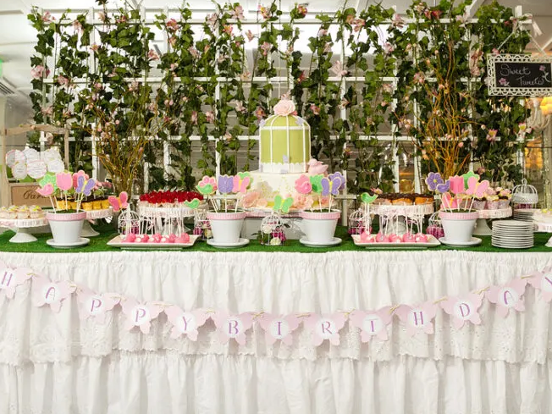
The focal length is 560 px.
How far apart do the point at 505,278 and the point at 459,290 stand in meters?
0.22

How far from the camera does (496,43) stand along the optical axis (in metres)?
3.74

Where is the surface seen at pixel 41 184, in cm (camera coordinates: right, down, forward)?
(-112, -11, 269)

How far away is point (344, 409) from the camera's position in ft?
8.08

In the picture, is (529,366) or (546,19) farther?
(546,19)

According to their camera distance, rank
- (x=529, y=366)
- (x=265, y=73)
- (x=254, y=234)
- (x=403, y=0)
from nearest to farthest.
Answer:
(x=529, y=366), (x=254, y=234), (x=265, y=73), (x=403, y=0)

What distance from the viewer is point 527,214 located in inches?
127

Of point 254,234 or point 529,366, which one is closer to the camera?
point 529,366

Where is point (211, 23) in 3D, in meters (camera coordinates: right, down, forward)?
(-0.44, -1.24, 3.81)

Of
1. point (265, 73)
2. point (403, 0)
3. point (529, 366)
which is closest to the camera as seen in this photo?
point (529, 366)

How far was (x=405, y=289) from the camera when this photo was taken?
2.52m

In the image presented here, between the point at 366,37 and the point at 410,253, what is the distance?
2153 millimetres

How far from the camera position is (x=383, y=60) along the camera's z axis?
3.79m

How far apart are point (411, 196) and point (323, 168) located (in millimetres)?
489

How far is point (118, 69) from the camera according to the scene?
3784mm

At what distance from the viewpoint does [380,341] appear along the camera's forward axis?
8.11 feet

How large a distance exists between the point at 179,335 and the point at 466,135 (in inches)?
91.1

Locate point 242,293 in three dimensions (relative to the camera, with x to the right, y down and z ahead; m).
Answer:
(-0.15, 0.39, 2.53)

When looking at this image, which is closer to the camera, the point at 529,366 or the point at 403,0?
the point at 529,366

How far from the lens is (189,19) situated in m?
3.84

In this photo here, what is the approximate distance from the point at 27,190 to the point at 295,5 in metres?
2.05

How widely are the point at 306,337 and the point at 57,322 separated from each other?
1.13 m

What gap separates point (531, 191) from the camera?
12.1 ft
